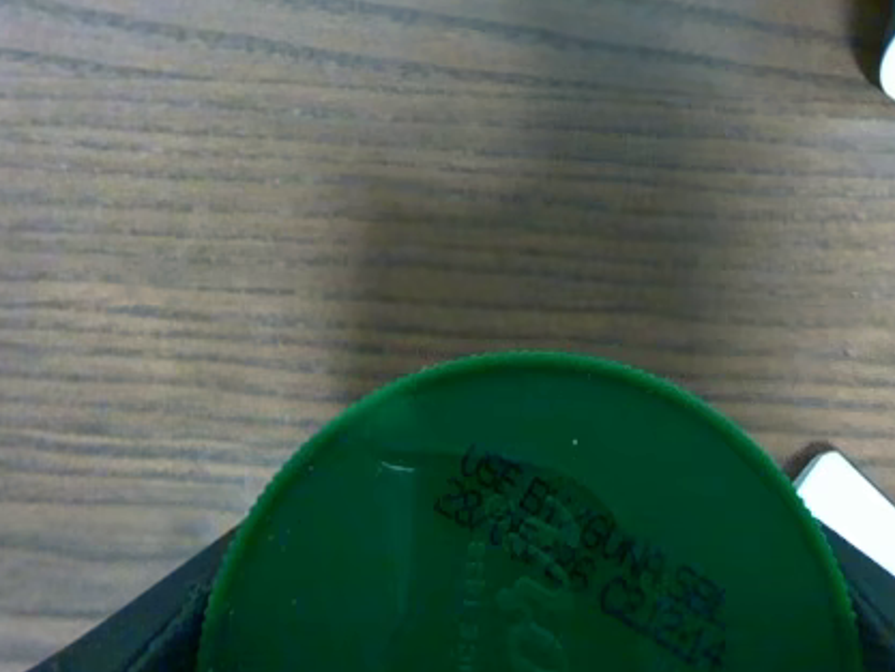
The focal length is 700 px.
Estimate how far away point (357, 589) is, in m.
0.069
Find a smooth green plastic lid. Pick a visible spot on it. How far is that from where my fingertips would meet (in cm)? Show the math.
Where the fingertips would meet: at (517, 561), depth ≈ 9.5 cm
Smooth green plastic lid: at (531, 535), depth ≈ 7.1 cm
Ahead = object depth - fingertip depth = 7.1 - 9.5 = -2.4 cm
Right of the fingertips ≈ 0.2 cm
Down from the fingertips ≈ -1.1 cm
Total distance = √(ahead² + right² + down²) = √((-2.4)² + 0.2² + (-1.1)²) = 2.6 cm
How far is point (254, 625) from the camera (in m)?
0.067
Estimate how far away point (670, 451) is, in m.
0.072
